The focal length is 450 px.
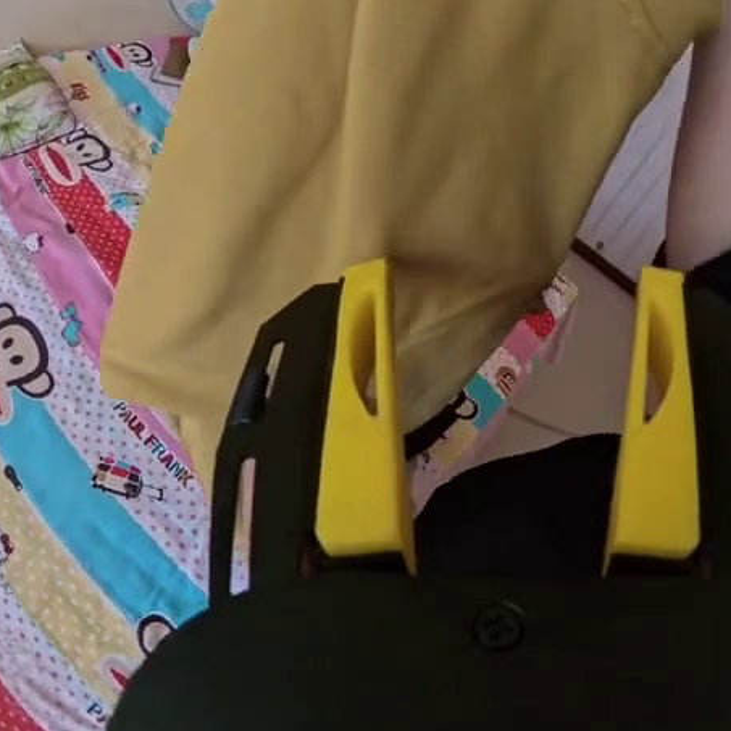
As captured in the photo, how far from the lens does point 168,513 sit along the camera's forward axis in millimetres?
608

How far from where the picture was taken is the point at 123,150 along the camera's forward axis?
962 mm

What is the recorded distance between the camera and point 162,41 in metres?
1.278

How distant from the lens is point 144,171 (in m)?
0.942

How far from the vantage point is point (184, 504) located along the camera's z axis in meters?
0.621

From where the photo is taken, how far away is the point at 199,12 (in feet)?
3.616

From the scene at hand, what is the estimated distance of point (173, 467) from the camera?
646 mm

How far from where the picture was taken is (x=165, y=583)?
0.559 meters

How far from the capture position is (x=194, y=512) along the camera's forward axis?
0.619 meters
